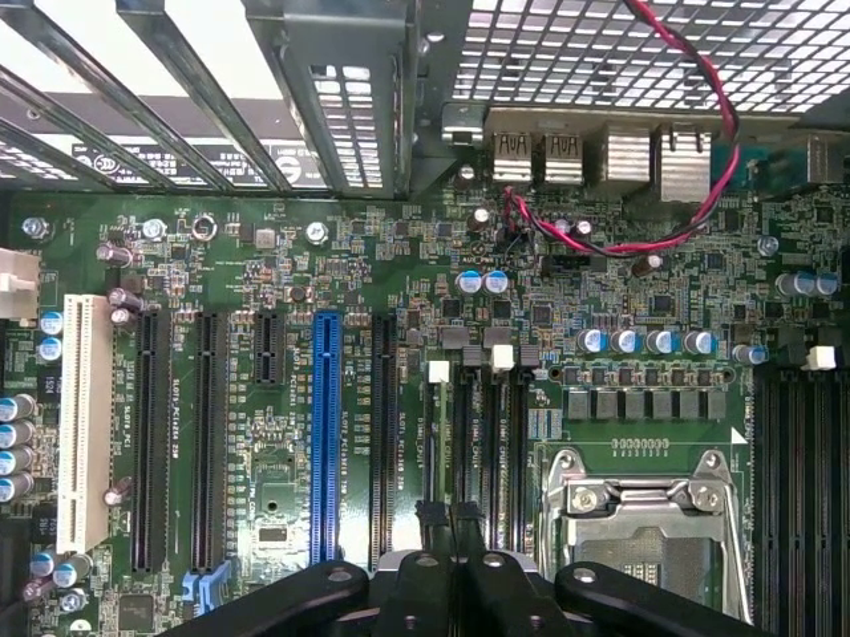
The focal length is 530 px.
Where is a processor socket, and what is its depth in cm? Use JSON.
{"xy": [638, 523], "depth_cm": 18.8}
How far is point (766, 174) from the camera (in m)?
0.193
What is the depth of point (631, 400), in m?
0.189
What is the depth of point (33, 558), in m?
0.177
